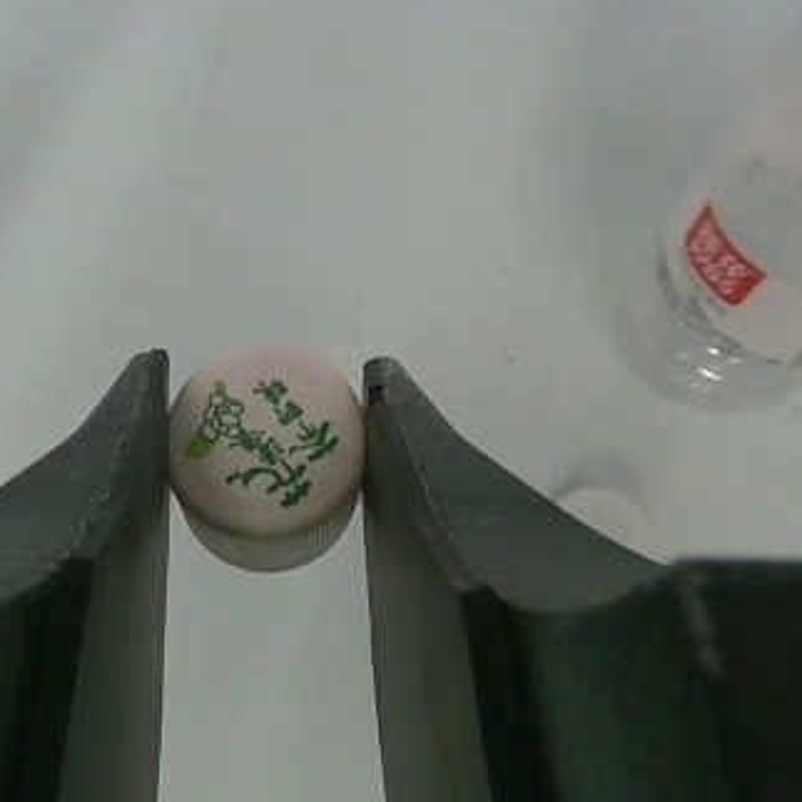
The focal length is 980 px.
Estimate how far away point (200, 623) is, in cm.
31.7
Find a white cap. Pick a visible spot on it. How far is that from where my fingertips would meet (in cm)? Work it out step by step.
Where the fingertips would meet: pixel (272, 383), depth ≈ 14.9 cm
White cap: pixel (265, 457), depth ≈ 12.9 cm
Forward = object depth - fingertip depth = 12.9 - 14.9 = -2.0 cm
Right of the fingertips ≈ -0.1 cm
Down from the fingertips ≈ 0.7 cm
Total distance = √(forward² + right² + down²) = √((-2.0)² + (-0.1)² + 0.7²) = 2.1 cm
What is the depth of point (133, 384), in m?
0.131
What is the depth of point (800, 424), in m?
0.322
